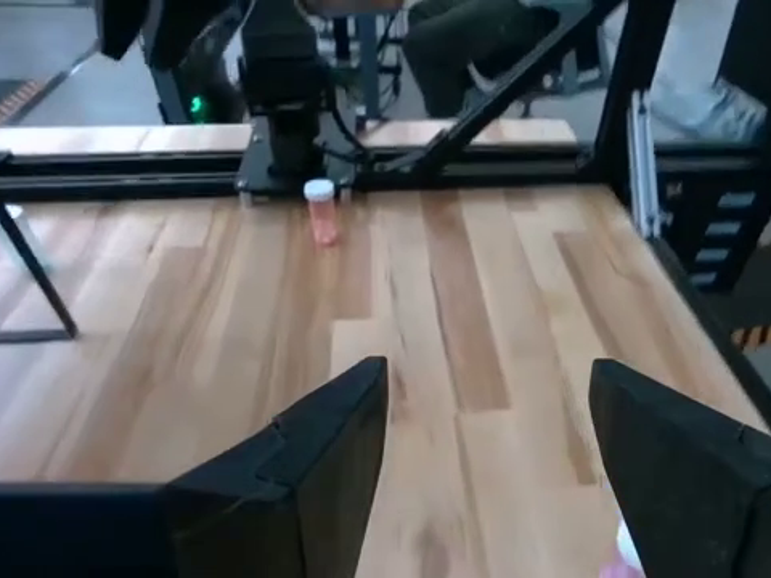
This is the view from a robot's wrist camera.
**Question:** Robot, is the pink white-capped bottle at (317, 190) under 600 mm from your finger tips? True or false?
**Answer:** True

